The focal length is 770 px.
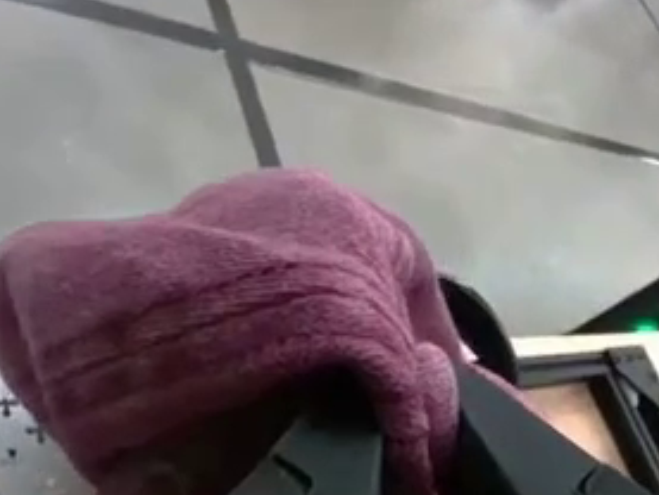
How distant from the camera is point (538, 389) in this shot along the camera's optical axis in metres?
0.569

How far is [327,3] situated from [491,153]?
0.720m

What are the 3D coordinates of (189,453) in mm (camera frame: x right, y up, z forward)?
(-19, -27, 101)

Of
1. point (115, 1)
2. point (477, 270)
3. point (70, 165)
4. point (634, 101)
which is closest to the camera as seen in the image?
point (70, 165)

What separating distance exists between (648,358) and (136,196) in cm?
114.4

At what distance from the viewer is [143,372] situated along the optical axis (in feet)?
0.319

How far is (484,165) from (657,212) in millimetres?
1058

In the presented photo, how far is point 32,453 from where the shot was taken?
0.646ft

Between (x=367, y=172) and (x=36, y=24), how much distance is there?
0.889 metres

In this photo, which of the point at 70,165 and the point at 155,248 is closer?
the point at 155,248

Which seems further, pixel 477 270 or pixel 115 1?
pixel 477 270

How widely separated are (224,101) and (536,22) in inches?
81.67

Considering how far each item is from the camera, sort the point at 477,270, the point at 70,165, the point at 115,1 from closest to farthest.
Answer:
the point at 70,165, the point at 115,1, the point at 477,270

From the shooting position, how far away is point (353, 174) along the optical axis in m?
2.051

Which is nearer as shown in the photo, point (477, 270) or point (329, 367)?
point (329, 367)

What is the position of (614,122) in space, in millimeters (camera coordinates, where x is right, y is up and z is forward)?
(1253, 547, 3381)

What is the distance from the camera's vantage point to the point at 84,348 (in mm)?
99

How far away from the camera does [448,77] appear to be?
2.671 meters

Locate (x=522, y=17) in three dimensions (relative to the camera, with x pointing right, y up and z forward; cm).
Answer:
(84.5, 100.5, 339.9)

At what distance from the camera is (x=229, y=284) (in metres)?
0.097

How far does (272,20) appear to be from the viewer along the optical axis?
2.228 metres

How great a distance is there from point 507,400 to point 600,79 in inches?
149.17

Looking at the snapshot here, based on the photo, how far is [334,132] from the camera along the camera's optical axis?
2101 millimetres
